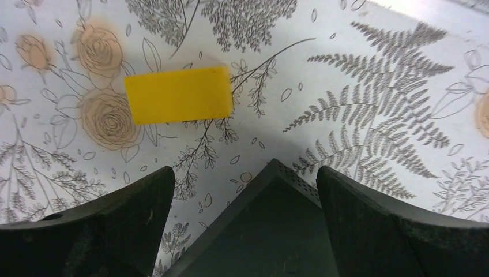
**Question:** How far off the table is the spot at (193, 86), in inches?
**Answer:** 1.0

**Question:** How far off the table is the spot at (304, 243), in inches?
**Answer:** 1.0

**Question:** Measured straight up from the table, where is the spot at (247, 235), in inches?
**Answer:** 1.0

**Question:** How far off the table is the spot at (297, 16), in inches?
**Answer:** 0.0

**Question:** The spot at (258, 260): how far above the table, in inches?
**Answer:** 1.0

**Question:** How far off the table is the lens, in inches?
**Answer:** 5.8

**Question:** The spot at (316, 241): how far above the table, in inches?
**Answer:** 1.0

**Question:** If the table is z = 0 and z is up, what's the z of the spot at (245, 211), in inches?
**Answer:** 1.0

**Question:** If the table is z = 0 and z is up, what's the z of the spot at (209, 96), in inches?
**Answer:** 1.0

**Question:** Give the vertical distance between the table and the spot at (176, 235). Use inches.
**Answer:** 0.0

